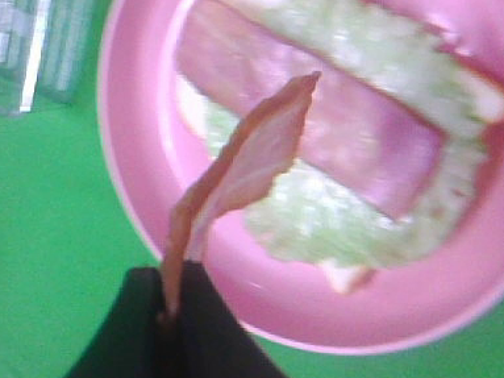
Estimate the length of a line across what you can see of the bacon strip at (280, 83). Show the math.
Physical span ≈ 12.5 cm
Endpoints: (187, 22), (426, 180)
Span in the image = √((426 − 187)² + (180 − 22)²) = 287 px
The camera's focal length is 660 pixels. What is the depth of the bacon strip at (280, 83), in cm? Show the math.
Distance from the camera = focal length × physical span ÷ span in the image = 660 × 12.5 ÷ 287 = 28.7 cm
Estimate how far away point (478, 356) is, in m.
0.274
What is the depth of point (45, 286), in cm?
42.0
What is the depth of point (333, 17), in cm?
27.4
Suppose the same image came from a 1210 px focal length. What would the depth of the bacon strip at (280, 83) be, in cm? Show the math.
Distance from the camera = focal length × physical span ÷ span in the image = 1210 × 12.5 ÷ 287 = 52.7 cm
